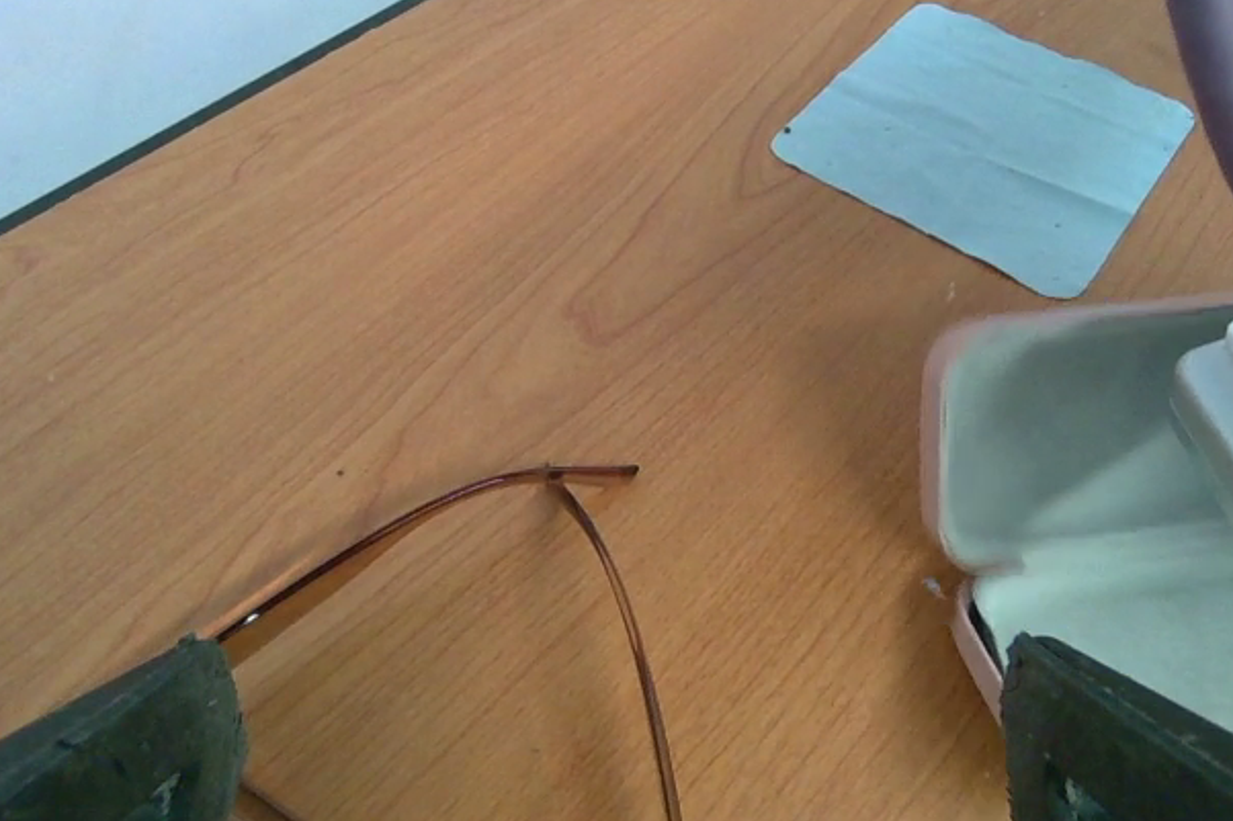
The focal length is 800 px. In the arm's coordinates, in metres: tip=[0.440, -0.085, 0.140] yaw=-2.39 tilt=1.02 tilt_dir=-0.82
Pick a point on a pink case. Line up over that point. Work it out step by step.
Pink case: at (965, 641)
Spot straight below the gripper: (625, 817)
Error right in the picture: about 0.093 m
Error up in the picture: about 0.041 m
Picture right, in the arm's axes = (cos(yaw), sin(yaw)) = (cos(-2.39), sin(-2.39)) = (-0.731, -0.683)
Picture up, in the arm's axes = (-sin(yaw), cos(yaw)) = (0.683, -0.731)
Move = error right * picture right + error up * picture up = 0.093 * (-0.731, -0.683) + 0.041 * (0.683, -0.731) = (-0.040, -0.093) m
Target = tip + move = (0.440, -0.085) + (-0.040, -0.093) = (0.400, -0.178) m
Distance to move = sqrt((-0.040)^2 + (-0.093)^2) = 0.101 m
Lined up before moving (within 0.02 m)? 0.101 >= 0.02, so no
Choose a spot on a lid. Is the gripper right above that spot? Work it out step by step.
Lid: at (1051, 435)
Spot straight below the gripper: (625, 817)
Error right in the picture: about 0.115 m
Error up in the picture: about 0.087 m
Picture right, in the arm's axes = (cos(yaw), sin(yaw)) = (cos(-2.39), sin(-2.39)) = (-0.731, -0.683)
Picture up, in the arm's axes = (-sin(yaw), cos(yaw)) = (0.683, -0.731)
Move = error right * picture right + error up * picture up = 0.115 * (-0.731, -0.683) + 0.087 * (0.683, -0.731) = (-0.025, -0.142) m
Target = tip + move = (0.440, -0.085) + (-0.025, -0.142) = (0.415, -0.227) m
Distance to move = sqrt((-0.025)^2 + (-0.142)^2) = 0.144 m
Lined up (within 0.02 m)? 0.144 >= 0.02, so no
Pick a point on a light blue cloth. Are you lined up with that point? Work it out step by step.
Light blue cloth: at (1014, 150)
Spot straight below the gripper: (625, 817)
Error right in the picture: about 0.166 m
Error up in the picture: about 0.247 m
Picture right, in the arm's axes = (cos(yaw), sin(yaw)) = (cos(-2.39), sin(-2.39)) = (-0.731, -0.683)
Picture up, in the arm's axes = (-sin(yaw), cos(yaw)) = (0.683, -0.731)
Move = error right * picture right + error up * picture up = 0.166 * (-0.731, -0.683) + 0.247 * (0.683, -0.731) = (0.047, -0.294) m
Target = tip + move = (0.440, -0.085) + (0.047, -0.294) = (0.487, -0.379) m
Distance to move = sqrt(0.047^2 + (-0.294)^2) = 0.298 m
Lined up (within 0.02 m)? 0.298 >= 0.02, so no
